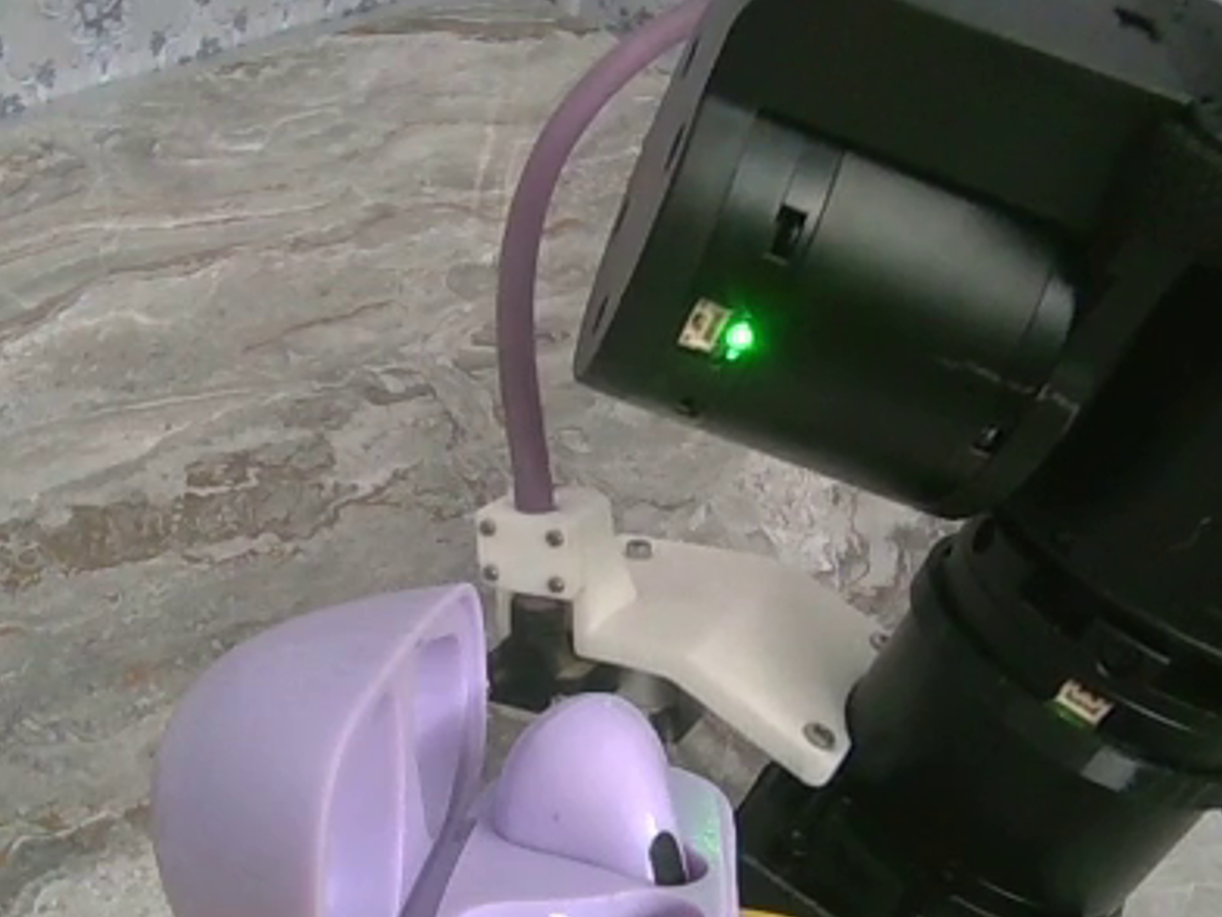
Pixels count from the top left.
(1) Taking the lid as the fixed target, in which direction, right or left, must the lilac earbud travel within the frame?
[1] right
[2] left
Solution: 2
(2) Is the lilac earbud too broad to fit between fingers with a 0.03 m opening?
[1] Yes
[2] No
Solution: 2
